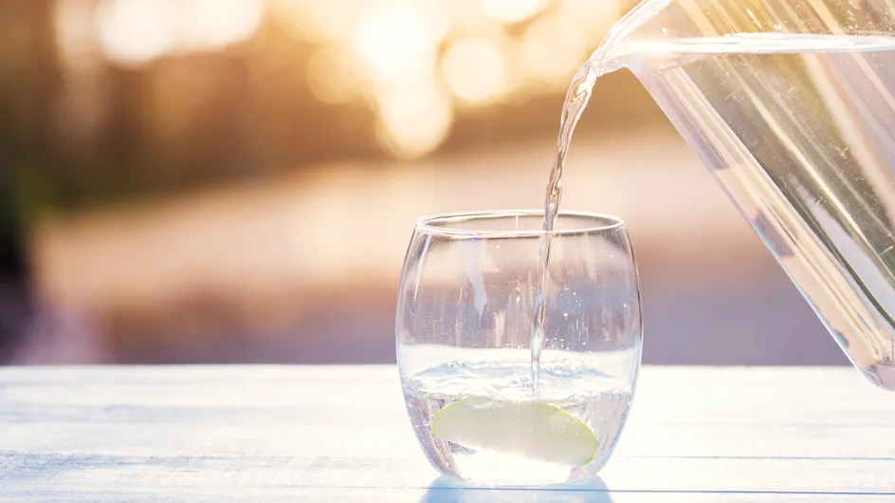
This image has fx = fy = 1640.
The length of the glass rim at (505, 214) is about 3 inches.
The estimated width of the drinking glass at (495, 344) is 3 inches.
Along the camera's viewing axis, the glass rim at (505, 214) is 24 inches out.
